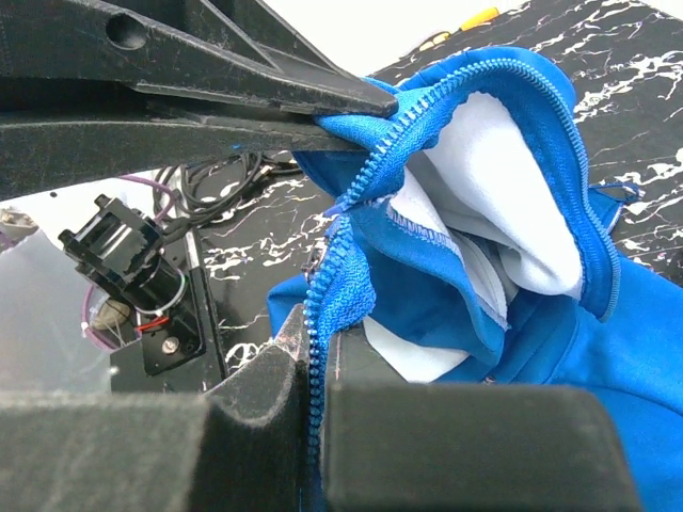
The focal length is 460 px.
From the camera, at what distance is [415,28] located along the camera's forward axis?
768 millimetres

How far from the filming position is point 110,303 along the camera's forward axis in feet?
1.877

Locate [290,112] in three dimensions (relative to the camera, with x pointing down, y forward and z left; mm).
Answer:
(-45, 147, 16)

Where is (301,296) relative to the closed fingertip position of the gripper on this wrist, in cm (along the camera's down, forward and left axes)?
(2.1, 31.6, 3.5)

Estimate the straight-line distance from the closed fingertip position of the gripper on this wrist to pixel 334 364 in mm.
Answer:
57

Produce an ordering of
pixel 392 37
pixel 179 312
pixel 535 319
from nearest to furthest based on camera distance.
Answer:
pixel 535 319, pixel 179 312, pixel 392 37

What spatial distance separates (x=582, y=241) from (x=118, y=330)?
20.40 inches

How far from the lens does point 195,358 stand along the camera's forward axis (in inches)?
19.69

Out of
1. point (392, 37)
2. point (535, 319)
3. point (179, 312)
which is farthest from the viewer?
point (392, 37)

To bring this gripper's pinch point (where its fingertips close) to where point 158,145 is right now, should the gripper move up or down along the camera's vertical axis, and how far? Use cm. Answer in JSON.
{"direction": "up", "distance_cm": 5.2}

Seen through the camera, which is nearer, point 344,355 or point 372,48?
point 344,355

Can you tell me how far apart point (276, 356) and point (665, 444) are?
0.934ft

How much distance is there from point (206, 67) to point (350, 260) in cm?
6.9

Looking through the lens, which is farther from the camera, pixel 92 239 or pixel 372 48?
pixel 372 48

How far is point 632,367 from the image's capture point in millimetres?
329

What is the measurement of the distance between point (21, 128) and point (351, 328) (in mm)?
101

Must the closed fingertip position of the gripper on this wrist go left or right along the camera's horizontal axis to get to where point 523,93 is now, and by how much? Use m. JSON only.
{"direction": "right", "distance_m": 0.069}

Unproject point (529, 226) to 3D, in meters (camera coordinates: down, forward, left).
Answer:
(-0.012, 0.193, -0.079)

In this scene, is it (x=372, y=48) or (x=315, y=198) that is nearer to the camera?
(x=315, y=198)

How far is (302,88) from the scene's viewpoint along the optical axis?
137 mm

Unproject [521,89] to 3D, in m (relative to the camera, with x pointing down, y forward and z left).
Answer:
(-0.058, 0.160, -0.063)

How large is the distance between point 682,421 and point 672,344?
3.20 inches

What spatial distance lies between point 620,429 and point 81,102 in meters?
0.339

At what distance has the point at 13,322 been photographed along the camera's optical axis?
2.027ft

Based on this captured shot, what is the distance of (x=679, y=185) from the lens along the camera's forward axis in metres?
0.461

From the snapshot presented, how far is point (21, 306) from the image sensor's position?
632mm

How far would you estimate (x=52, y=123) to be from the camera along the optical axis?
126 millimetres
